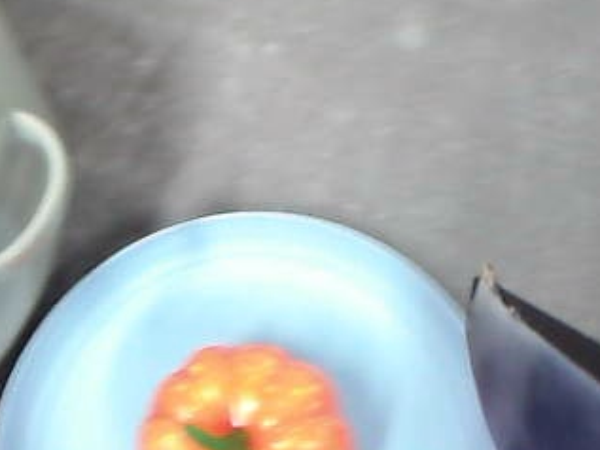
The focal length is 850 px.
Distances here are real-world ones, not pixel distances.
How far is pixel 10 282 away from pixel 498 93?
0.258 metres

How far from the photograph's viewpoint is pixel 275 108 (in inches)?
17.21

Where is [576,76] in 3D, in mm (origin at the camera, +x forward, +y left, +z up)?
(442, -139, 76)

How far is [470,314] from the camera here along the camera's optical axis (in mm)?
136

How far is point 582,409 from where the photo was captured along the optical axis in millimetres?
104

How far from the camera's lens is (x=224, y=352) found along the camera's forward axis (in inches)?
12.73

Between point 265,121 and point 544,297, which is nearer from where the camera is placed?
point 544,297

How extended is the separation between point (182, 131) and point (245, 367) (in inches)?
6.10

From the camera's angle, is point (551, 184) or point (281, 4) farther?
point (281, 4)

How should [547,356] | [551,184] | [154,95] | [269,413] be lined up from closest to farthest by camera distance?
[547,356]
[269,413]
[551,184]
[154,95]

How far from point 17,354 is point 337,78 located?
20.9cm

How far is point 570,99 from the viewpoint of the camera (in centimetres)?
43.6

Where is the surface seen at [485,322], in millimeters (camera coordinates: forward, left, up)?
(128, -26, -14)

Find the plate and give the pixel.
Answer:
(317, 271)

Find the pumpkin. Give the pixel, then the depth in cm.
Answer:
(250, 443), 30.5 cm

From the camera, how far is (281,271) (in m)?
0.388

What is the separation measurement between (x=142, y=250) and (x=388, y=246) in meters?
0.113

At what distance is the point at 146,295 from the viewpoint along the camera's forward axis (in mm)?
381

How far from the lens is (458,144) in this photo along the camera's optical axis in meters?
0.425
